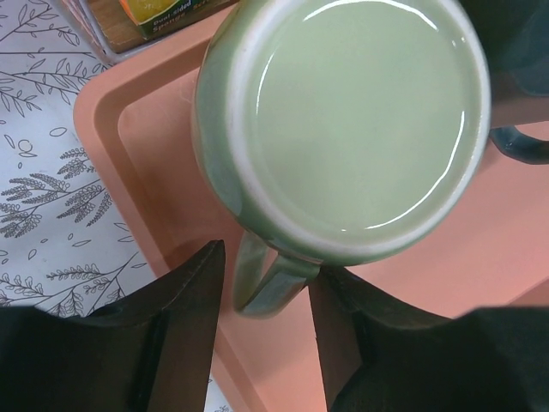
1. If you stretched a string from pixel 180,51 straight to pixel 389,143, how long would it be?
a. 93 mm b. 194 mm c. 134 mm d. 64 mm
a.
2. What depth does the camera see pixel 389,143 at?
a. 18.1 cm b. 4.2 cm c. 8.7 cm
c.
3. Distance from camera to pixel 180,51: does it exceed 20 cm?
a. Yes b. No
b.
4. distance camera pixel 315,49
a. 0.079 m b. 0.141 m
a.
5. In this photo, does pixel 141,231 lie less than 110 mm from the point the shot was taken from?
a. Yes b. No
b.
